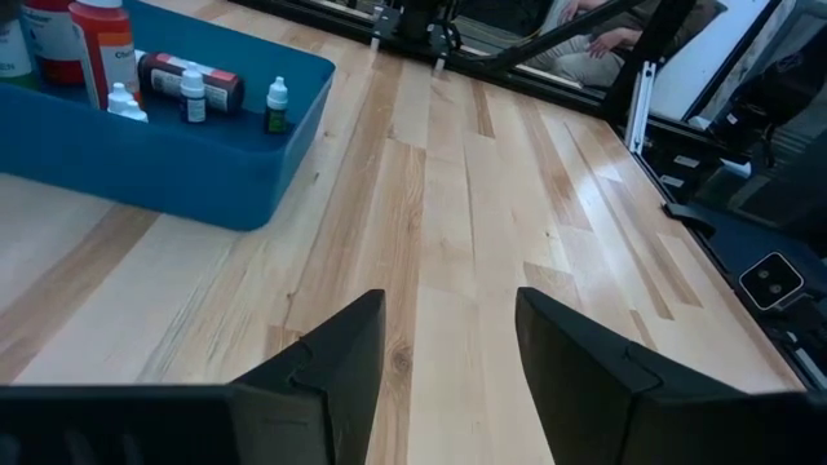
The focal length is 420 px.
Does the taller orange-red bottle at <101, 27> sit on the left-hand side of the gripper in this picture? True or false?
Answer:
True.
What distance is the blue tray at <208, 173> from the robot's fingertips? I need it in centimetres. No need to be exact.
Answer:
My estimate: 20 cm.
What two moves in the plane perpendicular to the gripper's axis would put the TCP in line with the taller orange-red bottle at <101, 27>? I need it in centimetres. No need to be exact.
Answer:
The gripper should go 23 cm to the left and 9 cm up.
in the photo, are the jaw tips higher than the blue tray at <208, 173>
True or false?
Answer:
False.
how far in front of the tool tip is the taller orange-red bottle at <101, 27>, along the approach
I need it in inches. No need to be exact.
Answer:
Approx. 9 in.
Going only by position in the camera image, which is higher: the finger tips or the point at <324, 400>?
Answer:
The finger tips are higher in the camera image.
